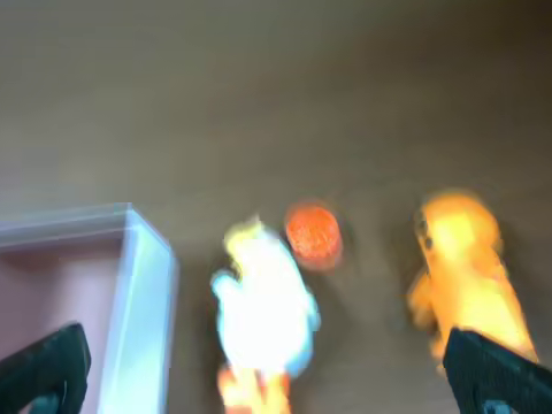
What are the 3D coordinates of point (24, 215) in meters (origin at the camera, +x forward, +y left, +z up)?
(0.465, 0.316, -0.011)

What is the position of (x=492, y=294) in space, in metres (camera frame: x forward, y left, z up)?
(0.267, -0.156, -0.063)

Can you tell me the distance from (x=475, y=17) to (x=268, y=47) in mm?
286

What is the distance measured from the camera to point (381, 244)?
1.218 feet

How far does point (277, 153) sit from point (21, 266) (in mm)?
296

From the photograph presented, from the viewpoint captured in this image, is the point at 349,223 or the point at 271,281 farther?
the point at 349,223

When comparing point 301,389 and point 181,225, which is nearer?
point 301,389

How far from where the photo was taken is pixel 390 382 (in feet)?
1.025

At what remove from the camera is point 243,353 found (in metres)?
0.301

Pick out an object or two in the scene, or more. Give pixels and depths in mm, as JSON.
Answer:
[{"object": "duck", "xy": [266, 305], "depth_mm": 306}, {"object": "disc", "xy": [313, 232], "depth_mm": 365}]

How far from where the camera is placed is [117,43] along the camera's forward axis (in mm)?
528

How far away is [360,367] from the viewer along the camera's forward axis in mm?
322

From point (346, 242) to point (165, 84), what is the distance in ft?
1.156

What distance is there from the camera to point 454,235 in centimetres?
29.8

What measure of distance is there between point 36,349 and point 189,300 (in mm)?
310

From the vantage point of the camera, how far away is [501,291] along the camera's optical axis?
0.269 metres

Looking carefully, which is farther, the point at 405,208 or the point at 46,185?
the point at 46,185

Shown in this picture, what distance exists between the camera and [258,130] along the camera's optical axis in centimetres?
46.8
